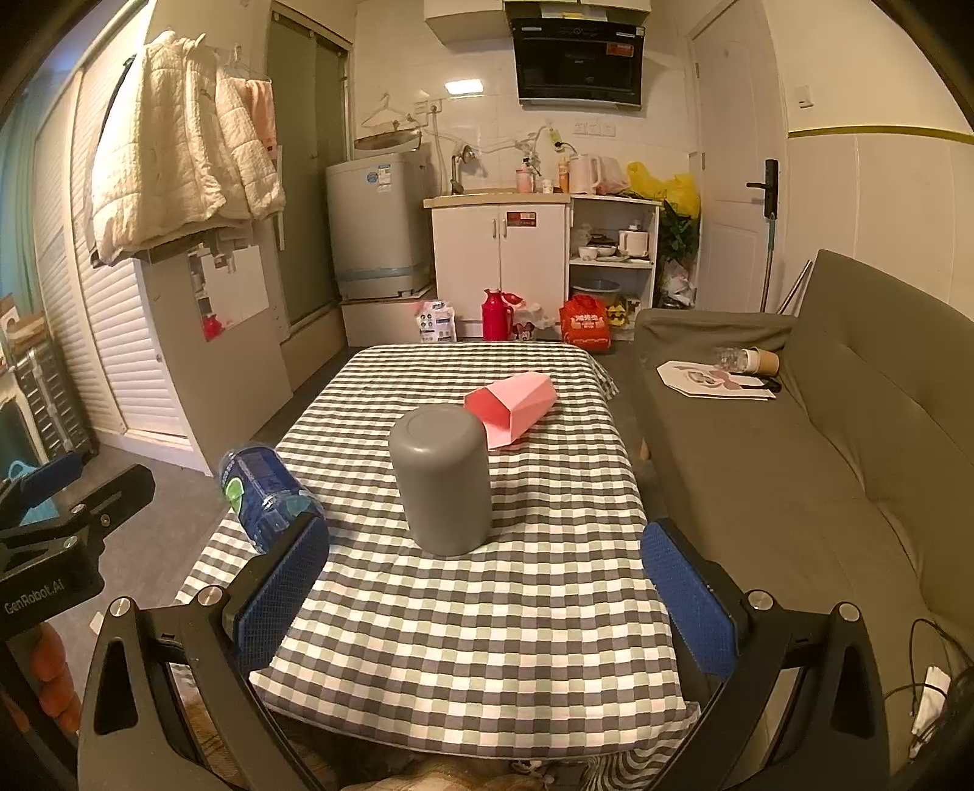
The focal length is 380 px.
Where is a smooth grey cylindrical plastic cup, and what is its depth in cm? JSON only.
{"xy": [440, 481], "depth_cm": 23.8}
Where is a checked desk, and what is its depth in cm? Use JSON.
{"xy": [487, 621], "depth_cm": 22.5}
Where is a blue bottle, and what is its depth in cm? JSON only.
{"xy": [265, 496], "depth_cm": 24.0}
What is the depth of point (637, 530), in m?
0.283
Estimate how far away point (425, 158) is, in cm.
187.7
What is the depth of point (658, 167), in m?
1.768
